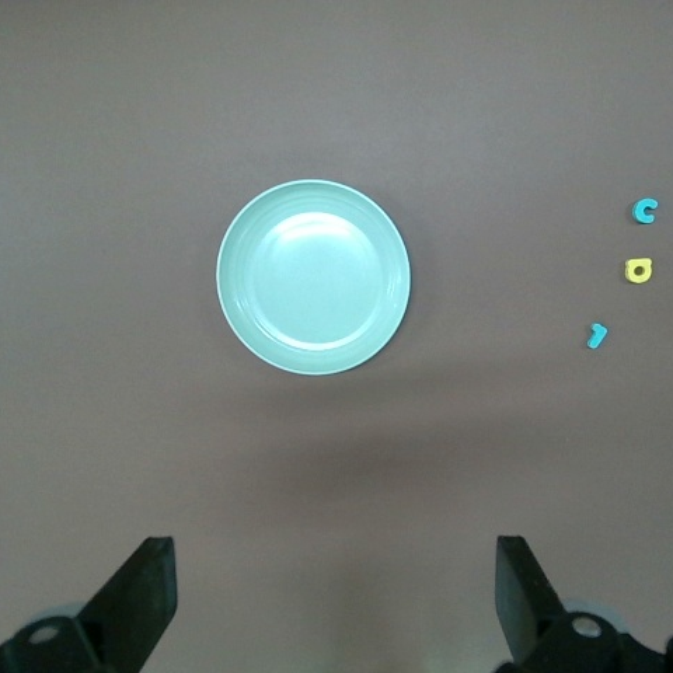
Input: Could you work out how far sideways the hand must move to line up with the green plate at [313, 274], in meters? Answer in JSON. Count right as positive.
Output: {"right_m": -0.051}
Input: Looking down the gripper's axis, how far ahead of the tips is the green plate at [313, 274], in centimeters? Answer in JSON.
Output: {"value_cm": 41.3}
